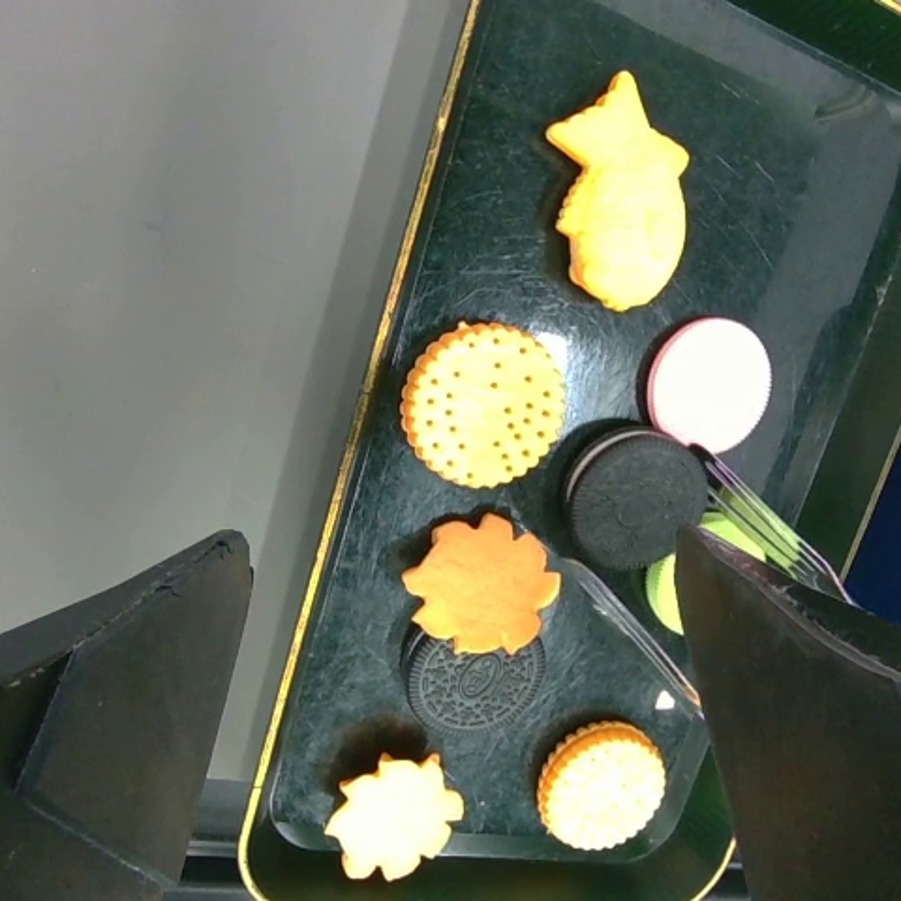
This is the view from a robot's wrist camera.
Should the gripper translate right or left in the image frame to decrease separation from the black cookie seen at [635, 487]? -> Right
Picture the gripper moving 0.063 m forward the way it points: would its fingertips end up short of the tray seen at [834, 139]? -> Yep
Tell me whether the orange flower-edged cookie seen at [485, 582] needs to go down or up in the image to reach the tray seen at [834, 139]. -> Up
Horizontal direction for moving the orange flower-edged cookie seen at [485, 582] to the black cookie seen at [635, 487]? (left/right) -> Right
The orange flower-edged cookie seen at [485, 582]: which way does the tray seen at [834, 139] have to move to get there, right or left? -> Left
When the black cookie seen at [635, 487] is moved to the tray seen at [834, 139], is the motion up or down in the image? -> Up
